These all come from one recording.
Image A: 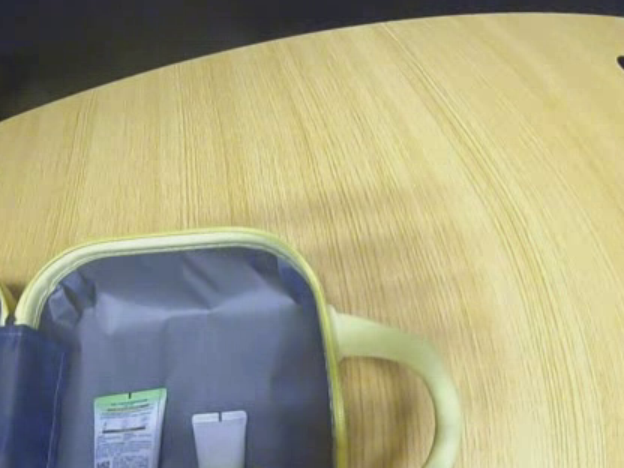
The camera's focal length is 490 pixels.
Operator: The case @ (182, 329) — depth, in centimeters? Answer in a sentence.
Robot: I'd say 34.2 centimeters.
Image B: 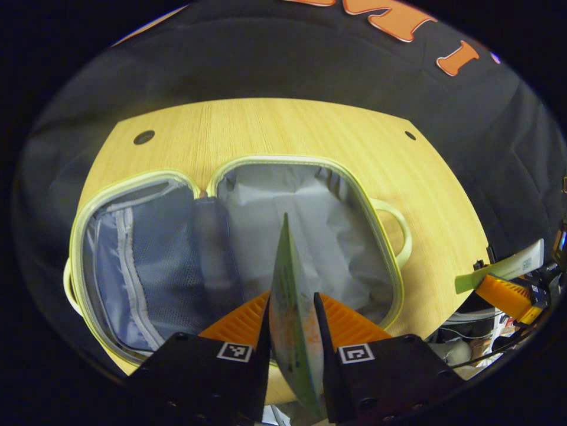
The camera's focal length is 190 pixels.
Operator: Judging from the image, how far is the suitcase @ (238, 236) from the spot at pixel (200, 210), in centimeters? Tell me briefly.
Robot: 7.6 centimeters
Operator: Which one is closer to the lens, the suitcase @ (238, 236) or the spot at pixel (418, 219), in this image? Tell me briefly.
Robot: Closer: the suitcase @ (238, 236)
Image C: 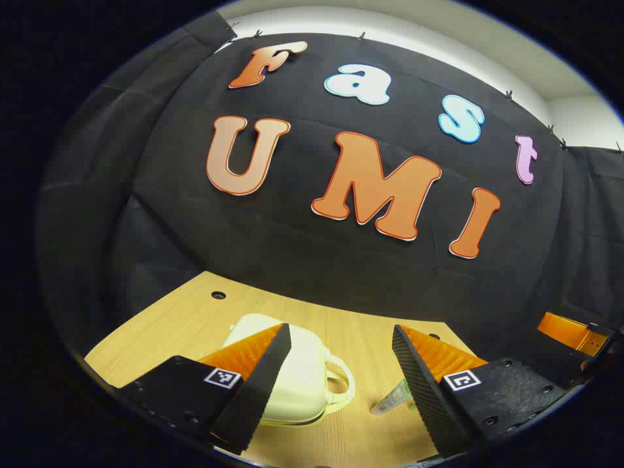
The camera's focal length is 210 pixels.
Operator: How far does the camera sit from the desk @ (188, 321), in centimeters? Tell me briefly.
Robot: About 50.3 centimeters.
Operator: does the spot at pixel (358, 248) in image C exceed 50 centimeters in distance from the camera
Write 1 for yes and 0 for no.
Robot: 1
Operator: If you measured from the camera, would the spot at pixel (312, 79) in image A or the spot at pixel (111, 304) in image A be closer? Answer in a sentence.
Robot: The spot at pixel (111, 304) in image A is closest.
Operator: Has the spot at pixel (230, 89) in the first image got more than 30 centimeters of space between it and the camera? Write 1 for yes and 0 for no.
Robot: 1
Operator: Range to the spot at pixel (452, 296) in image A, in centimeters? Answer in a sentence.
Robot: I'd estimate 37.0 centimeters.
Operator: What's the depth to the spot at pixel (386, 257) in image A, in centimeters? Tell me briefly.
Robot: Close to 39.4 centimeters.
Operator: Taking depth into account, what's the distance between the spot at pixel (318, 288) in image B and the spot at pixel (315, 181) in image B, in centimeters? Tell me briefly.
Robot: Looks like 20.1 centimeters.
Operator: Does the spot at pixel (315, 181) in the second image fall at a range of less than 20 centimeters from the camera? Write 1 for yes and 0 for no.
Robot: 0
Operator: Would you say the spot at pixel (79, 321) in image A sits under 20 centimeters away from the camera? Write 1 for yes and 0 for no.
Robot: 0
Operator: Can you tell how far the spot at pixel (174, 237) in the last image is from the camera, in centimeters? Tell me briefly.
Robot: About 76.5 centimeters.
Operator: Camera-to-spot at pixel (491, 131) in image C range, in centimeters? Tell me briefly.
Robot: 44.3 centimeters from the camera.
